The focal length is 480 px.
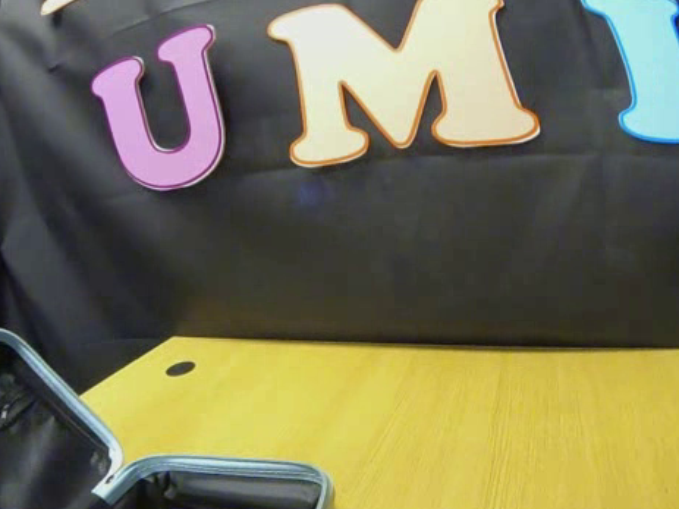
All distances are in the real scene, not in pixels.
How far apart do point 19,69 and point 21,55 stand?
4.7 cm

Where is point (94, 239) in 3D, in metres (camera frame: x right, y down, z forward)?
(-0.498, -0.054, 0.879)

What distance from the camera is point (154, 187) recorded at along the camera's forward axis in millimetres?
799

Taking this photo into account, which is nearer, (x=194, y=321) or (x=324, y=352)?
(x=324, y=352)

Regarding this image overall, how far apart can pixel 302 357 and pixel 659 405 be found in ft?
1.811

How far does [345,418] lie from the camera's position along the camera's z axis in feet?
1.830

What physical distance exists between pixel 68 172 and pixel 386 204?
2.161ft

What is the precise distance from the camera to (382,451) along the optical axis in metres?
0.480

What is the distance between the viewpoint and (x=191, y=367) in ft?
2.515

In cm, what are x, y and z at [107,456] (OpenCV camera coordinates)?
(-23.0, 21.5, 38.1)

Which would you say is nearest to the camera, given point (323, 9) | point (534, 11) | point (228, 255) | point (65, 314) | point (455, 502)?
point (455, 502)

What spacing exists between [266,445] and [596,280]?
53.6 cm

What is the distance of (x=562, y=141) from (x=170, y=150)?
0.623 m

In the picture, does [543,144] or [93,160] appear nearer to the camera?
[543,144]

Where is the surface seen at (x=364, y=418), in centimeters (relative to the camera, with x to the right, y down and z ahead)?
(3.2, 23.0, 55.3)

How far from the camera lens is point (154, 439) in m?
0.548

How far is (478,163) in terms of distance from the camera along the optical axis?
646mm

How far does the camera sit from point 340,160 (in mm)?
700

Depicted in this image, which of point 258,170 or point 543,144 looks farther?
point 258,170

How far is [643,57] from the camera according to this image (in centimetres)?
54.3

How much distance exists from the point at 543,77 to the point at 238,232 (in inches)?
21.98

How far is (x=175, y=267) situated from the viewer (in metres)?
0.839

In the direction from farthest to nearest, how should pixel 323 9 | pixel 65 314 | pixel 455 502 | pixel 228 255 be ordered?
pixel 65 314, pixel 228 255, pixel 323 9, pixel 455 502
